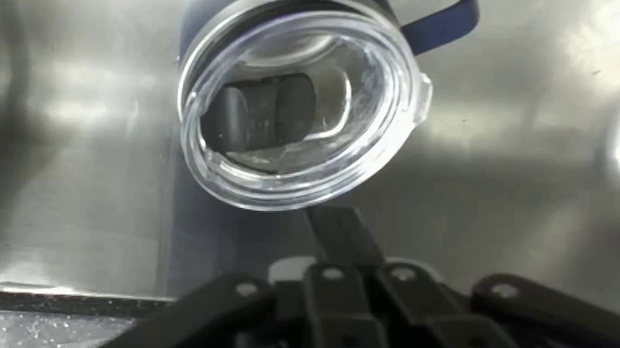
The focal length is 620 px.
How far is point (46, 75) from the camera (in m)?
0.321
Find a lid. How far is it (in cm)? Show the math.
Location: (305, 101)
Endpoints: (193, 172), (407, 44)
Apparent size = √((407 - 193)² + (172 - 44)²) = 249 px
Real size ≈ 9.0 cm
Distance = focal length × real size / apparent size = 620 × 9.0 / 249 = 22.4 cm
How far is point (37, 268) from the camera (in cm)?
27.2
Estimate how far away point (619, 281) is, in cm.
34.0
